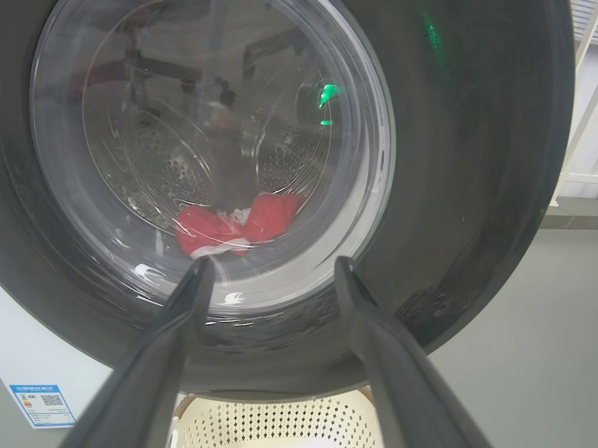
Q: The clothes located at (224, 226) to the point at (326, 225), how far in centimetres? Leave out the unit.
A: 13.2
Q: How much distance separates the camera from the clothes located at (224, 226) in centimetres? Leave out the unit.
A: 38.8
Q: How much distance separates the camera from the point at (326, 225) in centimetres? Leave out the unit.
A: 35.8
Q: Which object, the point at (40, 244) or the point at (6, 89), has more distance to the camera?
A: point at (40, 244)
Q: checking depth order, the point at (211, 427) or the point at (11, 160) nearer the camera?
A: point at (11, 160)
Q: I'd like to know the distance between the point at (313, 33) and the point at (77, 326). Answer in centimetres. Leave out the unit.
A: 37.3
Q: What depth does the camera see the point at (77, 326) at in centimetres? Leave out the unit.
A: 29.8
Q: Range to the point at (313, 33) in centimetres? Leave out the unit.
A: 26.7
